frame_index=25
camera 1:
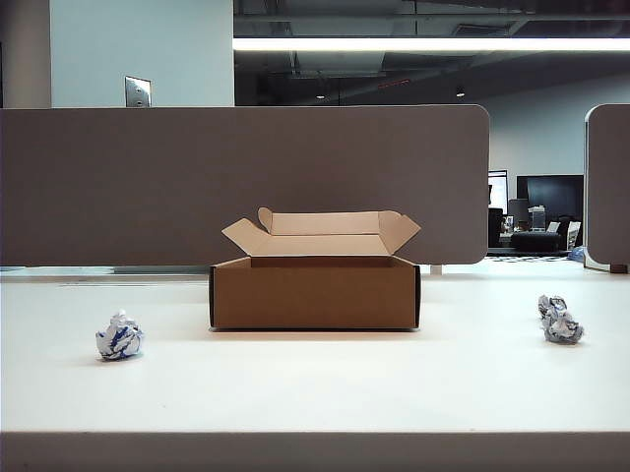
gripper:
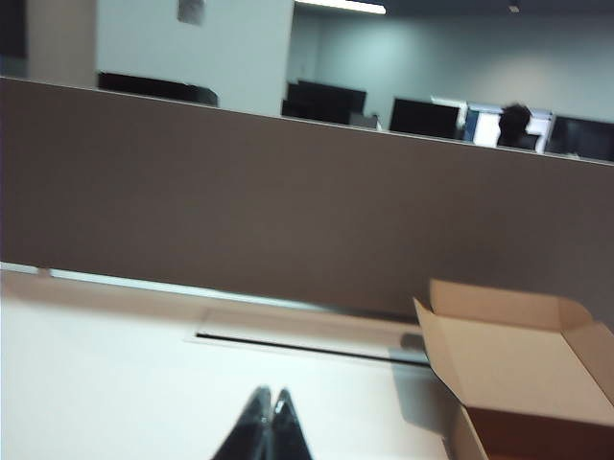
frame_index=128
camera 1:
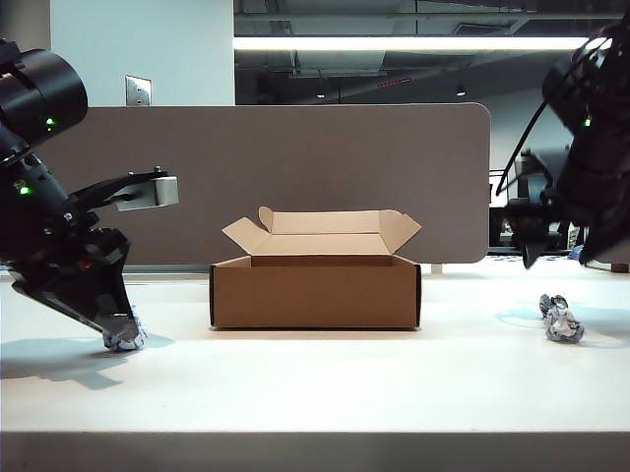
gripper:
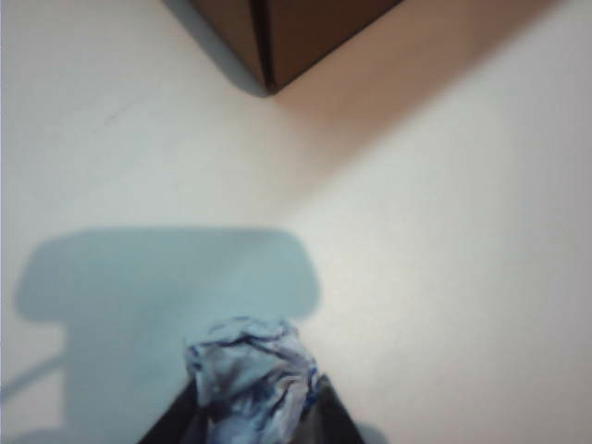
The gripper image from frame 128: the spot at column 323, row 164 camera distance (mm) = 130
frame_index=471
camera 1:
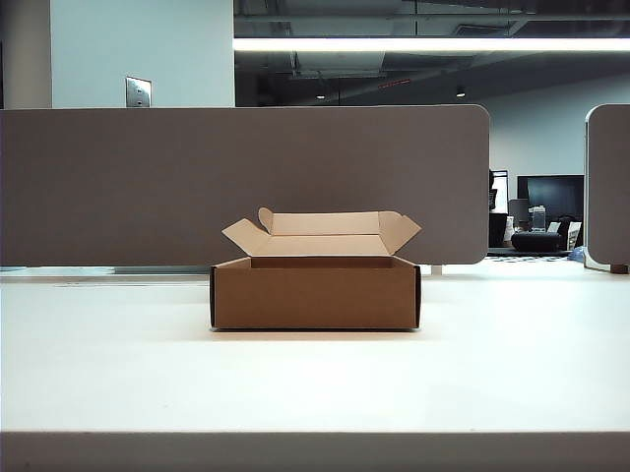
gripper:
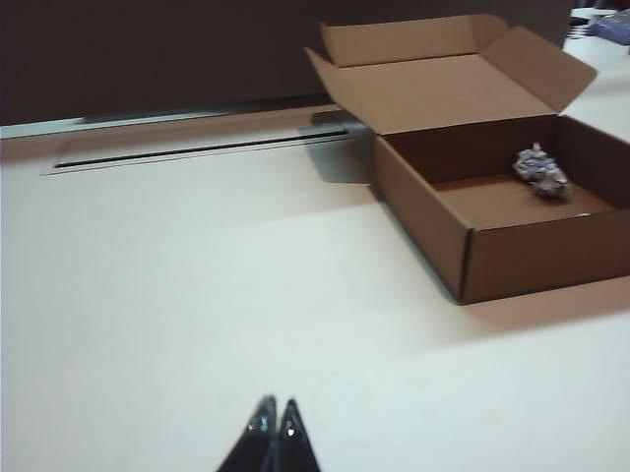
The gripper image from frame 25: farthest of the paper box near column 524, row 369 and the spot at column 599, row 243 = spot at column 599, row 243
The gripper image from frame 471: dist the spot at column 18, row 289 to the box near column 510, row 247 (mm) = 375
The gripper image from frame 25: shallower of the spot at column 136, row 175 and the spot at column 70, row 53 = spot at column 136, row 175
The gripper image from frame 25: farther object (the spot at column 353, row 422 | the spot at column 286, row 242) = spot at column 286, row 242
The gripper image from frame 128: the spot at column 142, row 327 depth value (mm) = 120
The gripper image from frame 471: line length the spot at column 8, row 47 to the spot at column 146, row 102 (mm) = 181
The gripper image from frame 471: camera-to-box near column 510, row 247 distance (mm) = 297
